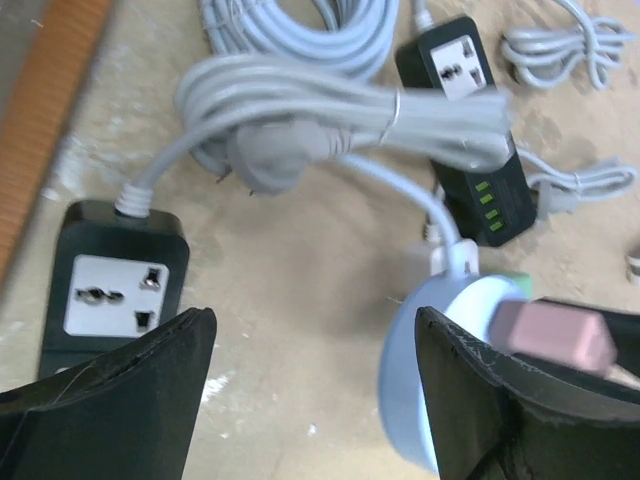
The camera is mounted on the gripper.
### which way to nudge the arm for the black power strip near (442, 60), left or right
right

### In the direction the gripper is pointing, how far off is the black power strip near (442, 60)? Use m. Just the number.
0.195

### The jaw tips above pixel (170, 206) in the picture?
no

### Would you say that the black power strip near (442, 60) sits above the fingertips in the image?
yes

